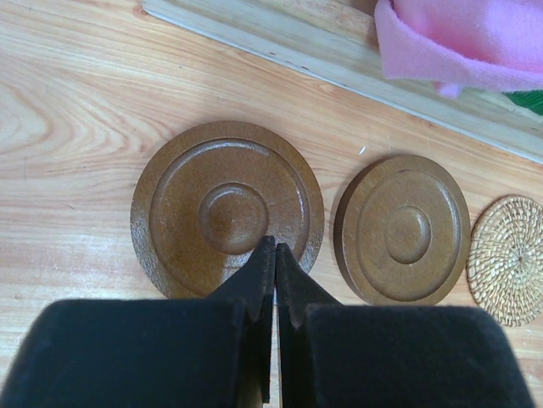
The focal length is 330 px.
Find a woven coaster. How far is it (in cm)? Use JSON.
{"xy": [506, 255], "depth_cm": 26.5}
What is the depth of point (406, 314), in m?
0.03
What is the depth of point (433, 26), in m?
0.12
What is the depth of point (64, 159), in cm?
16.6
